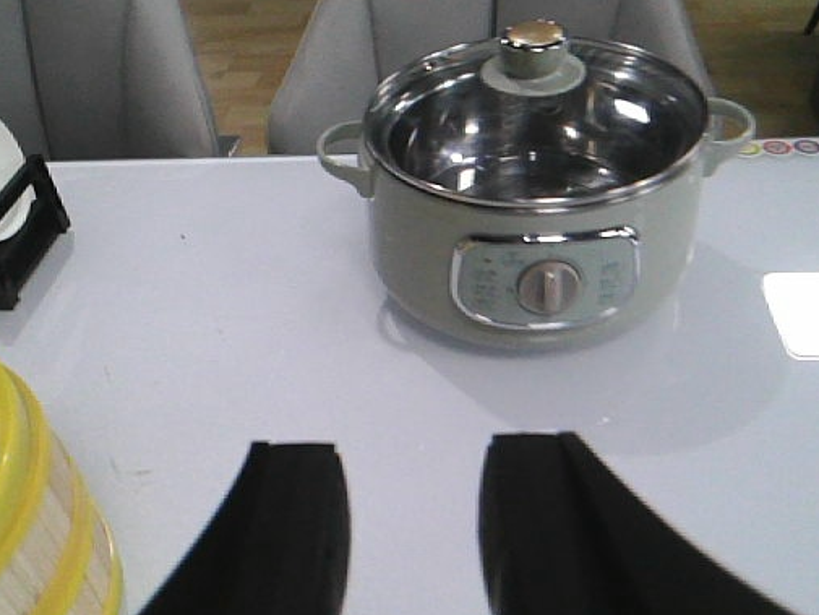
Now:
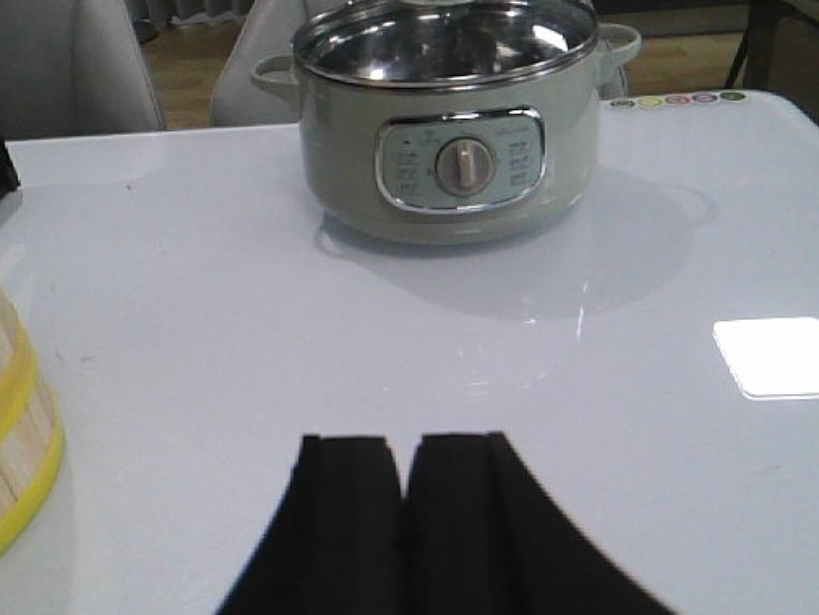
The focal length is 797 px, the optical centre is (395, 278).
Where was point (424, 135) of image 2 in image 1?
[507, 255]
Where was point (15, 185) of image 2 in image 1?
[65, 227]
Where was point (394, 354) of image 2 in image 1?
[464, 495]
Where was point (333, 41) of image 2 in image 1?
[403, 106]
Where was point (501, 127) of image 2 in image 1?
[593, 249]
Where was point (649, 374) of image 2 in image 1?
[743, 550]
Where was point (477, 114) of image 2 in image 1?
[567, 237]
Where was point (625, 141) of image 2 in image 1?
[716, 204]
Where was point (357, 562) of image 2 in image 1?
on the gripper
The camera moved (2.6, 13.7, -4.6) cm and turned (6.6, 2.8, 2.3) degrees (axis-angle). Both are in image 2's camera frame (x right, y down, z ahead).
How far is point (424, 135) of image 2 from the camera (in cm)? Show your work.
Same point in image 1: (507, 255)
Lens distortion: small
With the camera's turn undone = (507, 255) rotated by (-6.6, -2.8, -2.3) degrees = (469, 343)
Shift in y = 343 - 135 = 208 px
Pixels from centre = 343 - 278 = 65 px
Depth = (focal length × move down - pixels from centre × move ahead) / shift = (797 × 13.7 - 65 × (-4.6)) / 208 = (10918.9 - (-299)) / 208 = 11217.9 / 208 = 53.9 cm
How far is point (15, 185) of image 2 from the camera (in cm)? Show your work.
Same point in image 1: (65, 227)
Lens distortion: small
With the camera's turn undone = (65, 227) rotated by (-6.6, -2.8, -2.3) degrees = (18, 333)
Shift in y = 333 - 185 = 148 px
Pixels from centre = 333 - 278 = 55 px
Depth = (focal length × move down - pixels from centre × move ahead) / shift = (797 × 13.7 - 55 × (-4.6)) / 148 = (10918.9 - (-253)) / 148 = 11171.9 / 148 = 75.5 cm
